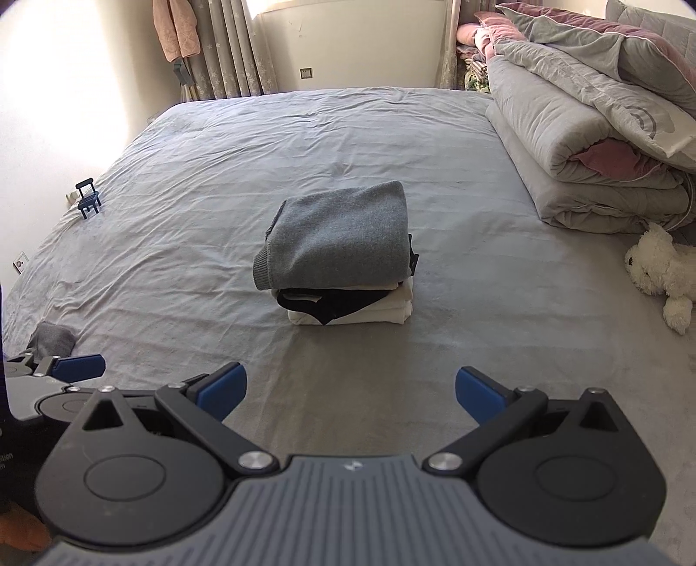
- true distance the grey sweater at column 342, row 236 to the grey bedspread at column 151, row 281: 42.1cm
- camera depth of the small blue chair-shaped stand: 76.5cm
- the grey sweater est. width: 18.3cm
